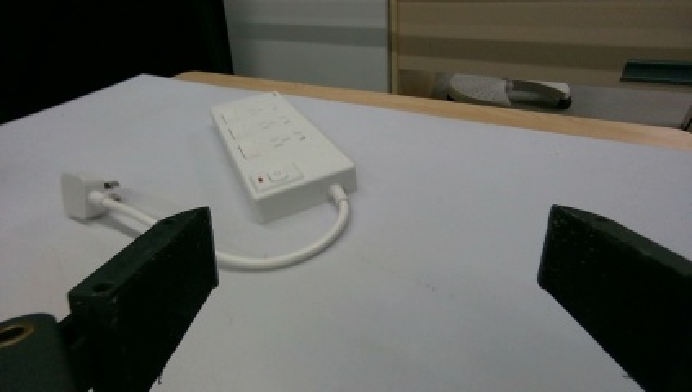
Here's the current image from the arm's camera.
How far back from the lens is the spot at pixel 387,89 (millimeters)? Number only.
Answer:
1546
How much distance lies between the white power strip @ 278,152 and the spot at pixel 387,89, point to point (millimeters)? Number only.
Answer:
1326
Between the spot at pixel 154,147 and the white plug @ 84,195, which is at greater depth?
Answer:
spot at pixel 154,147
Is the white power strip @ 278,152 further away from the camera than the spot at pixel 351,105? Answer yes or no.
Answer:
no
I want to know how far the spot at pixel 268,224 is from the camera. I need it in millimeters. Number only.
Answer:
274
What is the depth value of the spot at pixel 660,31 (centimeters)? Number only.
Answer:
106.3
